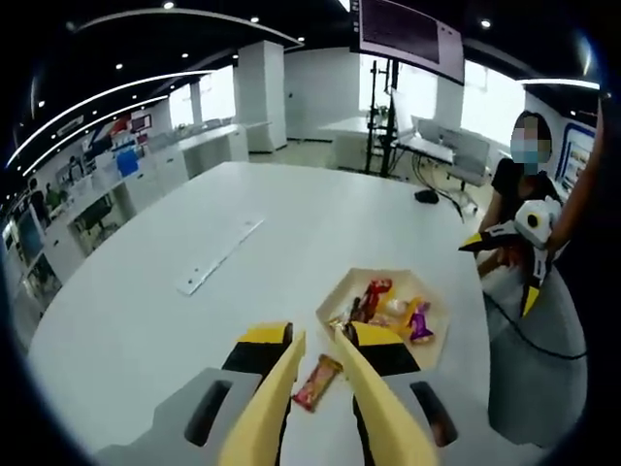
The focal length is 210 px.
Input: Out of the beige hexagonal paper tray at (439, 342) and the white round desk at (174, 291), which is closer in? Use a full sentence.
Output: Of the white round desk at (174, 291) and the beige hexagonal paper tray at (439, 342), the one nearer the lens is the beige hexagonal paper tray.
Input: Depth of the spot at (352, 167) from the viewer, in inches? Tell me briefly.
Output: The depth of the spot at (352, 167) is 94.8 inches.
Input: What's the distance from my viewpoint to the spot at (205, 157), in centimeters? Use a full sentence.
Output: Along the camera's viewing axis, the spot at (205, 157) is 275.2 centimeters out.
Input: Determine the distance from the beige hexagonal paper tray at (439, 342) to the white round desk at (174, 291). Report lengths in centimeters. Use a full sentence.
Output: The distance separating the beige hexagonal paper tray at (439, 342) and the white round desk at (174, 291) is roughly 50.1 centimeters.
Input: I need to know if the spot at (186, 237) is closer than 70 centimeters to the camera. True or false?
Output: True
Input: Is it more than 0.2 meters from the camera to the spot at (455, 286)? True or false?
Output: True
